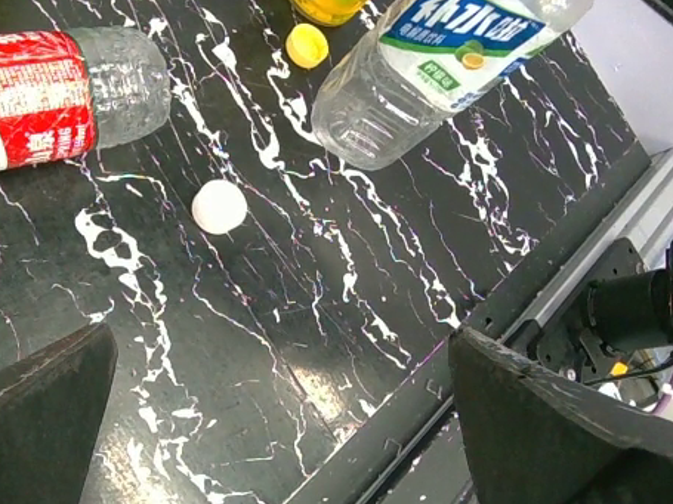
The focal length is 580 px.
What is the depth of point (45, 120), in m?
0.266
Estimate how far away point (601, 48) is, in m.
0.667
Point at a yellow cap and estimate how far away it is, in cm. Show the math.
Location: (306, 43)
Opposite edges: (291, 31), (322, 61)
Apparent size = √((322 − 291)² + (61 − 31)²) = 43 px
True size ≈ 3.1 cm
Distance from the camera = focal length × true size / apparent size = 580 × 3.1 / 43 = 41.8 cm
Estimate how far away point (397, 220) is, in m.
0.431
